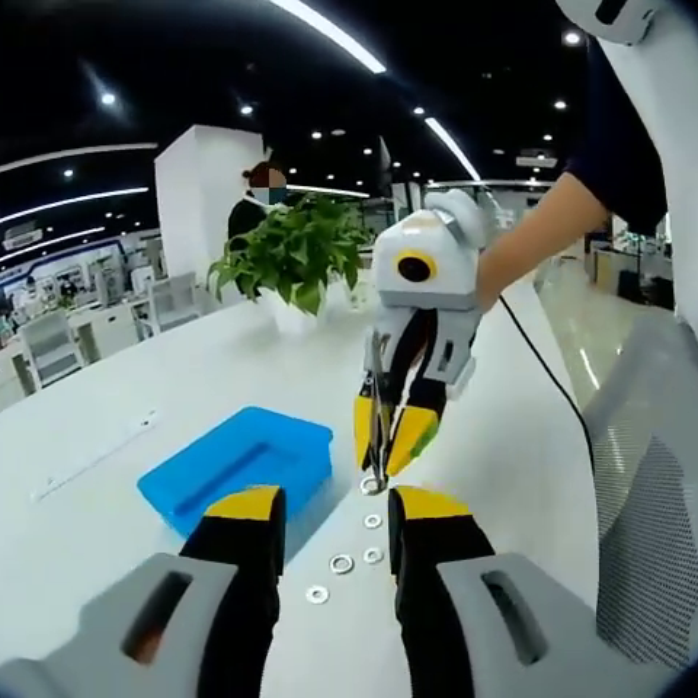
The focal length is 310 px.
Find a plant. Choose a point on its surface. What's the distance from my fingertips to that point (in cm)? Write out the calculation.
Where the fingertips would meet: at (343, 493), depth ≈ 11.6 cm
Plant: at (304, 246), depth ≈ 59.9 cm
Forward = object depth − fingertip depth = 59.9 − 11.6 = 48.3 cm
Right of the fingertips ≈ -6.5 cm
Down from the fingertips ≈ -26.8 cm
Distance = √(forward² + right² + down²) = √(48.3² + (-6.5)² + (-26.8)²) = 55.6 cm
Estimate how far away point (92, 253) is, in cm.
421.5
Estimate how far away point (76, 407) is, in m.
0.485
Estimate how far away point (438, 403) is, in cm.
18.5
